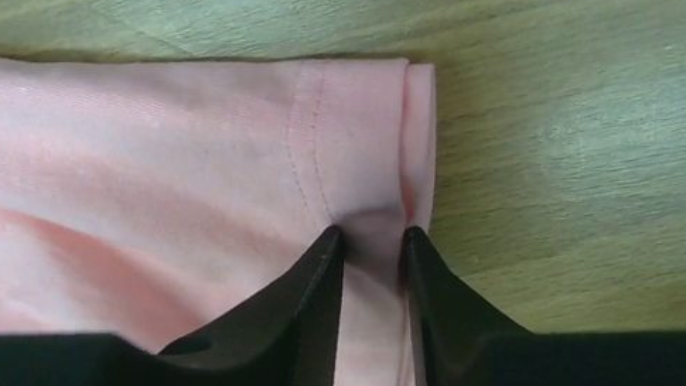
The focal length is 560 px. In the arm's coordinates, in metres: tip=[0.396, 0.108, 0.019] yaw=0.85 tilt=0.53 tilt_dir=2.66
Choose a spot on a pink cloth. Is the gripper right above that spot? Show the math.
Pink cloth: pixel (123, 198)
Going straight down, the gripper lands at: (373, 240)
Error right in the image: about -0.068 m
Error up in the image: about 0.011 m
Image right, in the arm's axes = (cos(yaw), sin(yaw)) = (cos(0.85), sin(0.85)) = (0.660, 0.751)
Image up, in the arm's axes = (-sin(yaw), cos(yaw)) = (-0.751, 0.660)
Move = error right * image right + error up * image up = -0.068 * (0.660, 0.751) + 0.011 * (-0.751, 0.660) = (-0.053, -0.044) m
Goal = tip + move = (0.396, 0.108) + (-0.053, -0.044) = (0.343, 0.064) m
Length of the move = sqrt((-0.053)^2 + (-0.044)^2) = 0.069 m
Lined up (within 0.02 m)? 0.069 >= 0.02, so no
